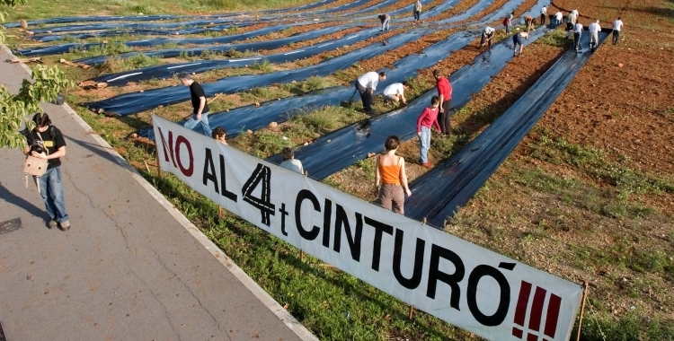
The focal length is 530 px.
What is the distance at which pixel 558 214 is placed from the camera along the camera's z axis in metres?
8.95

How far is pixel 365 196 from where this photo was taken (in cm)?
921

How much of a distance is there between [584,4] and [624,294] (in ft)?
124

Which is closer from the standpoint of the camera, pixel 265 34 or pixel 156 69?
pixel 156 69

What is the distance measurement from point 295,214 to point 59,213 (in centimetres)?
335

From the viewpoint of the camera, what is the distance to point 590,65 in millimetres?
20328

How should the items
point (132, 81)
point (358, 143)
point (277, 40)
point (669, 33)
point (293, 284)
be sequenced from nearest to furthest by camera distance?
point (293, 284) → point (358, 143) → point (132, 81) → point (277, 40) → point (669, 33)

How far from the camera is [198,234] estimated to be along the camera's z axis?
24.1 ft

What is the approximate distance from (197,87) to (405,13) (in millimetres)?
29230

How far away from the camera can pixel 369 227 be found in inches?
224

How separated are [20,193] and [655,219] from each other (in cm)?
1044

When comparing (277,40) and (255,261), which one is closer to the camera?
(255,261)

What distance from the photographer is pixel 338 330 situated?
18.6 ft

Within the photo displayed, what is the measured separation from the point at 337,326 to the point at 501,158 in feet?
21.7

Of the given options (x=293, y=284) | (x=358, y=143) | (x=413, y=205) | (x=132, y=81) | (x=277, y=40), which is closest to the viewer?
(x=293, y=284)

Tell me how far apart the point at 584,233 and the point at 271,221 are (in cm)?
500

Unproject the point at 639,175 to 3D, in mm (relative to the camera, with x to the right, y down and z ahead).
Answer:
(6176, 101, 10789)

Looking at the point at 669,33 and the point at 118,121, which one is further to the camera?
the point at 669,33

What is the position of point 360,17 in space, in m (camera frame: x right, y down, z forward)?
(1.51, -9.69, 33.41)

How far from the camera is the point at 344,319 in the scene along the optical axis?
231 inches

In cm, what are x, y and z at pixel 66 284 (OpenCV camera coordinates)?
(-318, 134, 622)

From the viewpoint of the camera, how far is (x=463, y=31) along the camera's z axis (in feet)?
85.8

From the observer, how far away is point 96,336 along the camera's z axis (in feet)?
17.9
